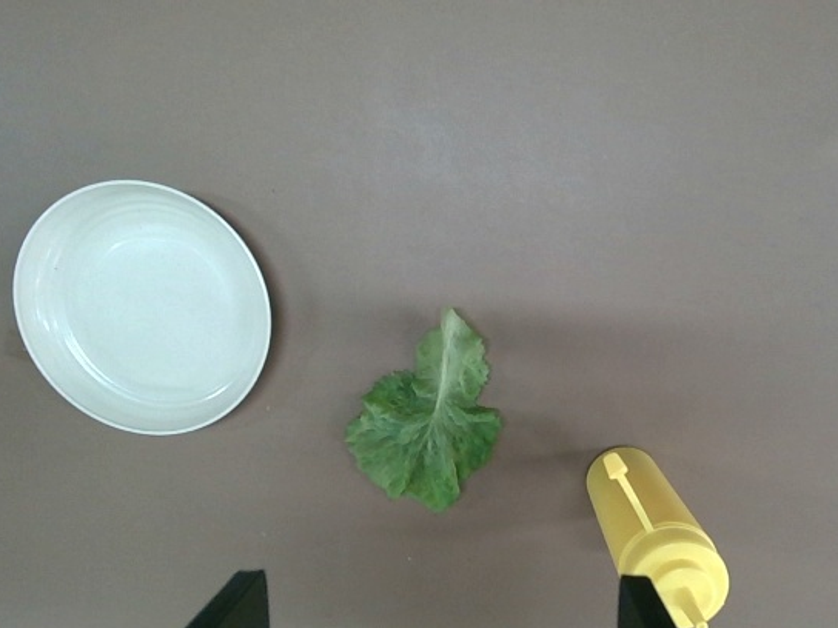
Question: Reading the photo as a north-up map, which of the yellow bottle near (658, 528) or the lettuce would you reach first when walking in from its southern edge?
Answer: the yellow bottle

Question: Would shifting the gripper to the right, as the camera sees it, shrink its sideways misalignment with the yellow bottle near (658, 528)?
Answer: yes

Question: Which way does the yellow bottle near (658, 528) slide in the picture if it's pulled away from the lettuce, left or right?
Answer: right

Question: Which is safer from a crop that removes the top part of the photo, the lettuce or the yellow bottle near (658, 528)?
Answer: the yellow bottle

